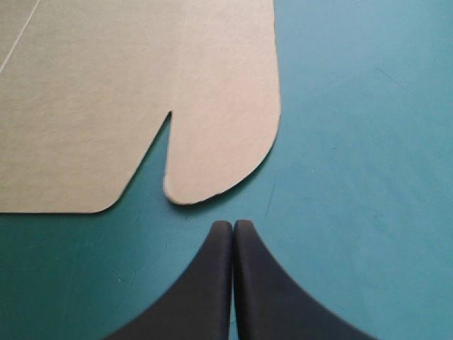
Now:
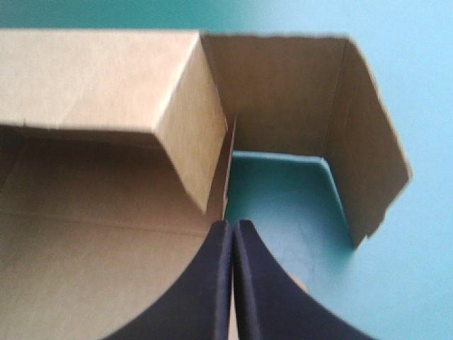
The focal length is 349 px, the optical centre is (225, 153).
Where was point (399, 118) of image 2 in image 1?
out of view
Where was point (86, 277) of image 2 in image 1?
out of view
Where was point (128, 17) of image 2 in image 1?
out of view
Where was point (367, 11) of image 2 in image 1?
out of view
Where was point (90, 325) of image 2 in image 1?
out of view
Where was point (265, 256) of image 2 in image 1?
on the gripper
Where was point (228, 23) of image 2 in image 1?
out of view
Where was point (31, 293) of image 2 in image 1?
out of view
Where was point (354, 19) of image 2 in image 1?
out of view
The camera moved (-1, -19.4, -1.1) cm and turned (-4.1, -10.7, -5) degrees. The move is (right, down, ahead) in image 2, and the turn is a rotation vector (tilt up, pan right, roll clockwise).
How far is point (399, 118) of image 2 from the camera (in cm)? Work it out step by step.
Match in image 1: out of view, so can't triangulate
Depth ≈ 40.5 cm
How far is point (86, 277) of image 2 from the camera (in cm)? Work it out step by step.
Match in image 1: out of view, so can't triangulate
Depth ≈ 35.0 cm
